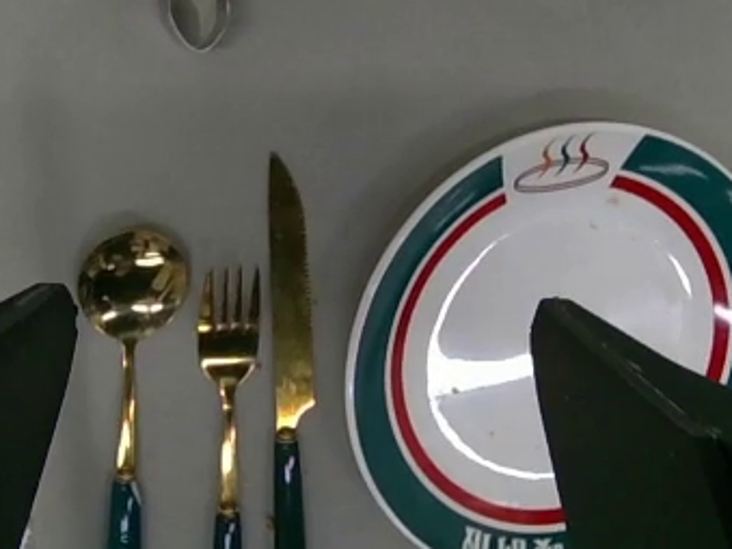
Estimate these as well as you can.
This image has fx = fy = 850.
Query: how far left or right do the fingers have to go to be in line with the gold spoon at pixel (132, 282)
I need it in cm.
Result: left by 6.9 cm
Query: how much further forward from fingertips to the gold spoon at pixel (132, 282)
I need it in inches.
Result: roughly 3.9 in
